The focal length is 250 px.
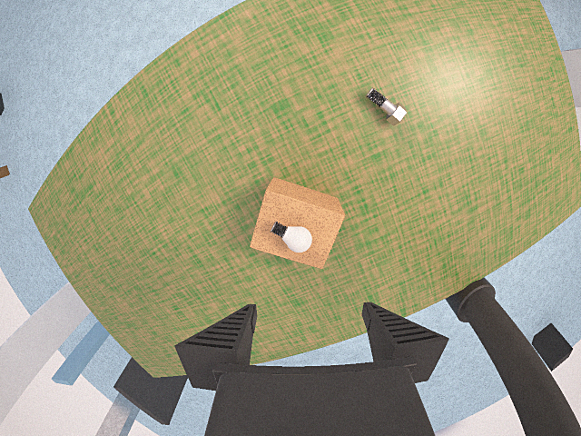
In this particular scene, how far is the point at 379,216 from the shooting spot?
1.082ft

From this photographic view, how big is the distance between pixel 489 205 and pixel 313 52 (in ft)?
1.123

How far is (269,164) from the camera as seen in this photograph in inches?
12.35

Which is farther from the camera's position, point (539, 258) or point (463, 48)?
point (539, 258)

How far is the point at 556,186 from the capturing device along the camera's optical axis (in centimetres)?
28.5

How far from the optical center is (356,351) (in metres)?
1.716

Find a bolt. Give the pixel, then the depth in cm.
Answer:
(388, 106), 26.0 cm

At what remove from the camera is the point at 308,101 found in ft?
0.928

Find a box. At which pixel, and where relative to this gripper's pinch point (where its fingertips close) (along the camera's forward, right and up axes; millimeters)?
(298, 213), offset (111, -5, 64)

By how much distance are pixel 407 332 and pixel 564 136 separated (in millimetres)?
514

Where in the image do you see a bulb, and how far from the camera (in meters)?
(293,236), 0.248 meters

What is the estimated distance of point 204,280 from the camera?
384 mm

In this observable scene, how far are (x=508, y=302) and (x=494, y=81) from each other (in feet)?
7.315

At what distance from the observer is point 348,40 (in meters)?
0.251

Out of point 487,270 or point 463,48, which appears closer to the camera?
point 463,48

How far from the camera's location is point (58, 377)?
3.572 ft

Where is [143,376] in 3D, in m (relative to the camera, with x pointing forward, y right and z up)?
(1.100, -0.856, -0.925)

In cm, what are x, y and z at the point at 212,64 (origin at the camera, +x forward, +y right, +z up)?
(26.9, -9.8, 19.5)

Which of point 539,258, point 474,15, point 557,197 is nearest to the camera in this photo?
point 474,15

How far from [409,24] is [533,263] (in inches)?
89.27
